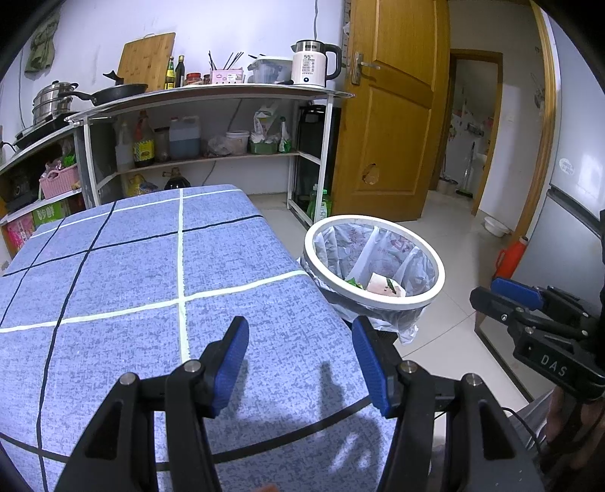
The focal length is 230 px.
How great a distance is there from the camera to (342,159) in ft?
3.50

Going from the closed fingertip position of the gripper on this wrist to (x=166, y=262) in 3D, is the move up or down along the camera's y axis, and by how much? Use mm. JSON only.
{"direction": "up", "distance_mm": 32}

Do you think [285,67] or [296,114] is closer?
[285,67]

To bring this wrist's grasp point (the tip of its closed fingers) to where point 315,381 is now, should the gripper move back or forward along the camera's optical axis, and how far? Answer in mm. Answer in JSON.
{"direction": "forward", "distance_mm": 27}

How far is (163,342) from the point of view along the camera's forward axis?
168mm

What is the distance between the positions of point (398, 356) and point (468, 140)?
3.84 meters

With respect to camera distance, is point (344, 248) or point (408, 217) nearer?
point (344, 248)

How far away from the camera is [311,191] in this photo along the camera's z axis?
1.20 meters

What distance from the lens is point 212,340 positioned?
0.18 metres

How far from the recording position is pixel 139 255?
26.4 cm

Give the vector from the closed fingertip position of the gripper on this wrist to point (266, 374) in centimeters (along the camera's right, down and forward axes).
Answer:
(-2.5, 5.2, 2.9)

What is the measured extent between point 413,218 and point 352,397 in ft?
5.39

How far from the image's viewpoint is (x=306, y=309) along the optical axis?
219mm

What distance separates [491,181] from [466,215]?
1.598 ft

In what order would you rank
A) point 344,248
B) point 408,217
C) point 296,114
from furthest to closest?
point 408,217
point 296,114
point 344,248

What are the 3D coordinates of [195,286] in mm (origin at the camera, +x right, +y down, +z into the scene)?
(-111, 28, 230)

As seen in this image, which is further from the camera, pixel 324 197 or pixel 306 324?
pixel 324 197

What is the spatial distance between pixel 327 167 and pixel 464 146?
2.83 m

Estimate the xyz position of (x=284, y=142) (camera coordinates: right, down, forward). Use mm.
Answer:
(-75, -613, 1107)

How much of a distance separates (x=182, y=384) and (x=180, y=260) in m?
0.23

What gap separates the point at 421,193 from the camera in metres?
1.43

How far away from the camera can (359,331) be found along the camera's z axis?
0.347 ft

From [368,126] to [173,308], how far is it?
118.3cm

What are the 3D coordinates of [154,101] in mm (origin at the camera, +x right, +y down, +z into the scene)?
(-592, -648, 648)

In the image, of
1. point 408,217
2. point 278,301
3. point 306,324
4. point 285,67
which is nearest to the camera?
point 306,324

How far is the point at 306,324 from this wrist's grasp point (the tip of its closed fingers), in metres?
0.08

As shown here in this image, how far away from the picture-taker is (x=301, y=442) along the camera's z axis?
4.60 inches
